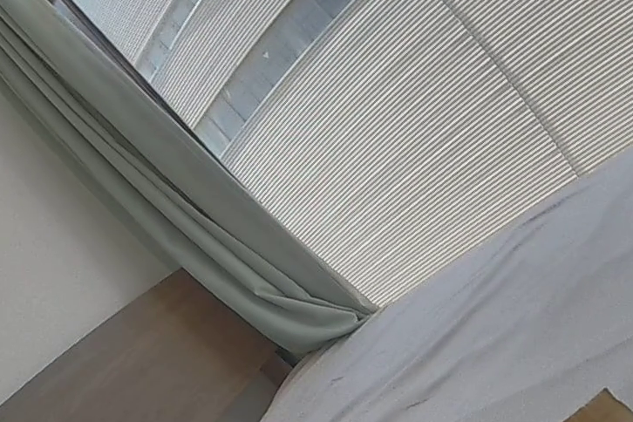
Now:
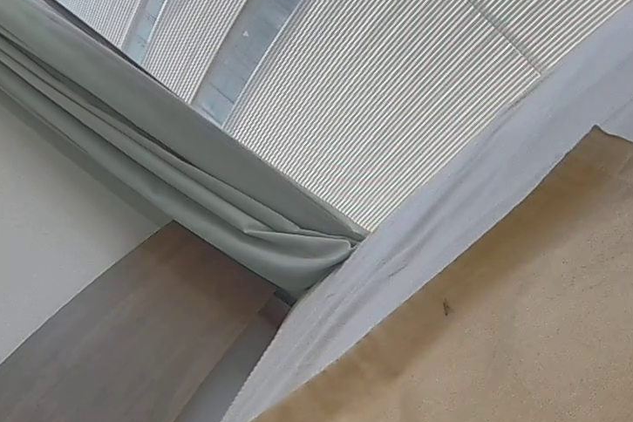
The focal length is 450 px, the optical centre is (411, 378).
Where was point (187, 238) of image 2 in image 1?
[197, 289]
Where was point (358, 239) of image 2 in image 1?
[365, 314]
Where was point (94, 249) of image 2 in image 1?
[105, 288]
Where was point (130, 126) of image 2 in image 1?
[154, 172]
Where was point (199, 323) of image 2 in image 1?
[201, 378]
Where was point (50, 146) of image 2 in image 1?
[69, 174]
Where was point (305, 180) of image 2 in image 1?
[320, 247]
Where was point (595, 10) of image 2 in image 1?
[619, 126]
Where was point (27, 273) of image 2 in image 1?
[36, 307]
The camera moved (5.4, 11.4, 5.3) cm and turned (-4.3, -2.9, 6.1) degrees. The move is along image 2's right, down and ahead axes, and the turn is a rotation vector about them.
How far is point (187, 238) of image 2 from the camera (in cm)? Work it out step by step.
Match in image 1: (197, 289)
Lens distortion: too large to triangulate
Estimated depth ≈ 122.4 cm
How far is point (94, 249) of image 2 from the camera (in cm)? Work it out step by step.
Match in image 1: (105, 288)
Lens distortion: too large to triangulate
Estimated depth ≈ 105.1 cm
